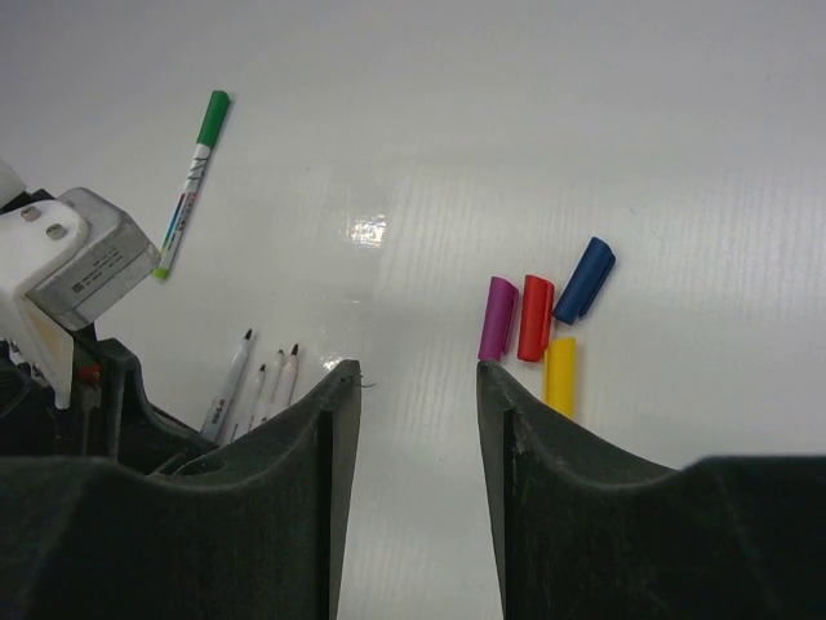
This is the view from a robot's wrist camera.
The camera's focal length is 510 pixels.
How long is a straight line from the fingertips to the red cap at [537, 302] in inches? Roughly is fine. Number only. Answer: 4
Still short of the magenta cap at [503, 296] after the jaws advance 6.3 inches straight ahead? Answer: nope
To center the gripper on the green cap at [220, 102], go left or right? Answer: left
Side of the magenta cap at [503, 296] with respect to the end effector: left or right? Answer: right
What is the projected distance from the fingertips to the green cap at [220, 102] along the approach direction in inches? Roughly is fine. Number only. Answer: 10
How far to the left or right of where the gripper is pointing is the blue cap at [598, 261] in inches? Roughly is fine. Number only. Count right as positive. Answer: +3
